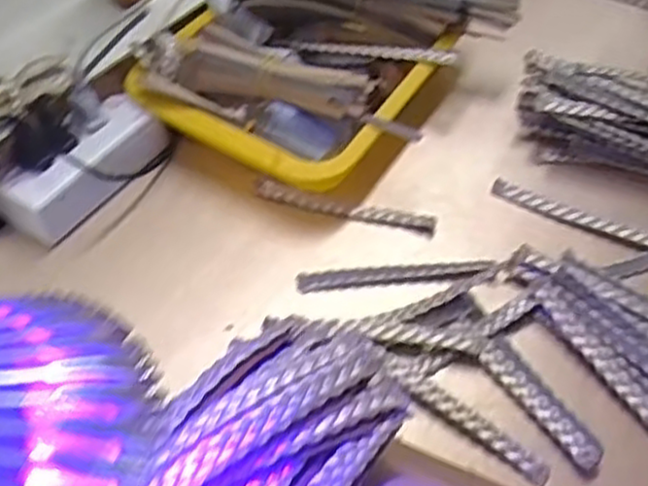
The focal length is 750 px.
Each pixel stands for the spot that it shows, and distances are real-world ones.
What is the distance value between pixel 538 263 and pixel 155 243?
0.264 metres

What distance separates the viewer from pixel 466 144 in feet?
1.910

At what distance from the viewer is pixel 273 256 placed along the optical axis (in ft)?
1.747

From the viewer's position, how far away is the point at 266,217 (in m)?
0.552

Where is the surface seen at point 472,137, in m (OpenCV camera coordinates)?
(0.118, -0.084, 0.588)

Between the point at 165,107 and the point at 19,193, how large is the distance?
0.391ft

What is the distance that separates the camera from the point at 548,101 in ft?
1.854

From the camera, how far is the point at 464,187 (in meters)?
0.562

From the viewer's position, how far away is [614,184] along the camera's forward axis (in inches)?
22.08

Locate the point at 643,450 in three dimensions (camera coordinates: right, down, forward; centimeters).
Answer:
(18.7, 12.1, 43.9)

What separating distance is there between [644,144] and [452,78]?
0.508 ft

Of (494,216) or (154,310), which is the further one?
(494,216)

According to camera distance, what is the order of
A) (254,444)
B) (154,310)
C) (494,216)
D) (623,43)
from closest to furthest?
(254,444) < (154,310) < (494,216) < (623,43)

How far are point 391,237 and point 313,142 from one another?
0.408ft

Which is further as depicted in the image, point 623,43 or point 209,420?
point 623,43

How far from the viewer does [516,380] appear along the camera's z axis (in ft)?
1.507

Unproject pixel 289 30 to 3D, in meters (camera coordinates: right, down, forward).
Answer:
(-0.032, -0.195, 0.681)

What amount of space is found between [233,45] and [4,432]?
468 mm

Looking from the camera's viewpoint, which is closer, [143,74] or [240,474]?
[240,474]

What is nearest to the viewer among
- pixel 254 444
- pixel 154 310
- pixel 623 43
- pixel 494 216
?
pixel 254 444

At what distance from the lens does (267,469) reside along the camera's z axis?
11.44 inches

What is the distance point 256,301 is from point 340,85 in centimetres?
17.0

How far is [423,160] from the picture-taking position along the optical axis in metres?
0.572
